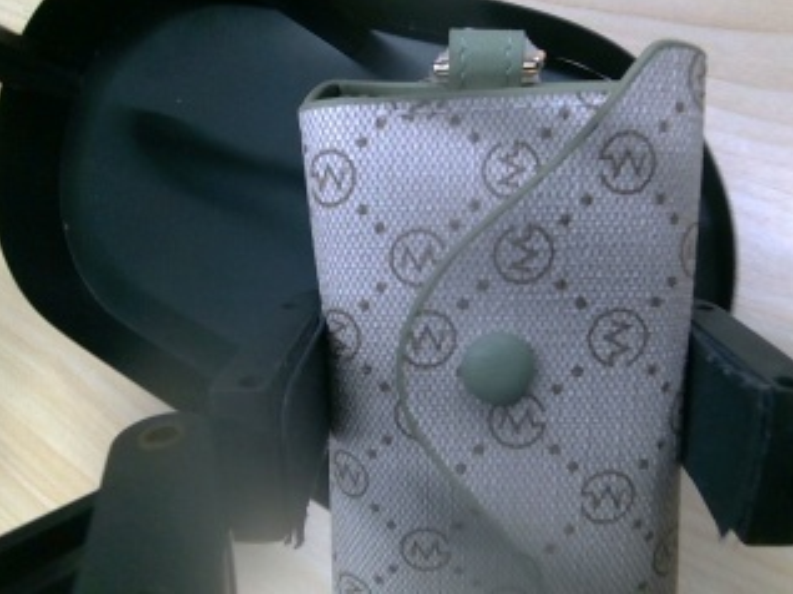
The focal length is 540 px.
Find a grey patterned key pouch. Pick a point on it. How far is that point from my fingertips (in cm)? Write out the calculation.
Where the fingertips would meet: pixel (485, 325), depth ≈ 11.2 cm
Grey patterned key pouch: pixel (504, 188), depth ≈ 7.4 cm
Forward = object depth − fingertip depth = 7.4 − 11.2 = -3.8 cm
Right of the fingertips ≈ 0.0 cm
Down from the fingertips ≈ -2.1 cm
Total distance = √(forward² + right² + down²) = √((-3.8)² + 0.0² + (-2.1)²) = 4.3 cm
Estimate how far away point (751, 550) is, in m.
0.144
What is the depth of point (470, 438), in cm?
8.0
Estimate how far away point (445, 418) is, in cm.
8.0
